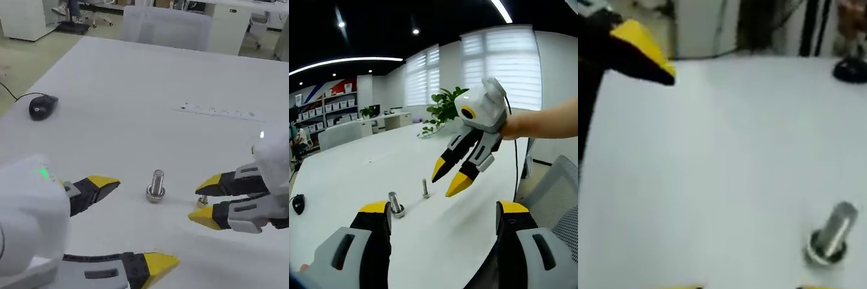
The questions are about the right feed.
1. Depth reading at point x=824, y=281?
about 213 mm
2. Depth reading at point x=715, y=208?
about 273 mm
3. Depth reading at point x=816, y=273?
about 219 mm
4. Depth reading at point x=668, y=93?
about 437 mm
